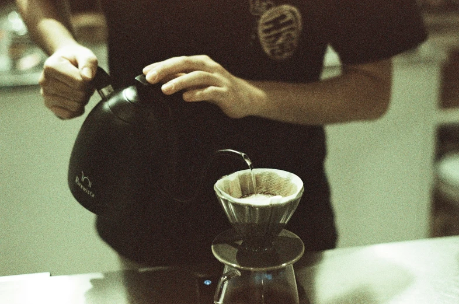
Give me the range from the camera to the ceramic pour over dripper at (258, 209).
35 inches

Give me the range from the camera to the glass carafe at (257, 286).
37 inches

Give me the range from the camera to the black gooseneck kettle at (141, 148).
37 inches

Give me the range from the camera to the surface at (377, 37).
46 inches

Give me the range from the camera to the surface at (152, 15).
48 inches

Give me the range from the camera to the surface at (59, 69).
40 inches

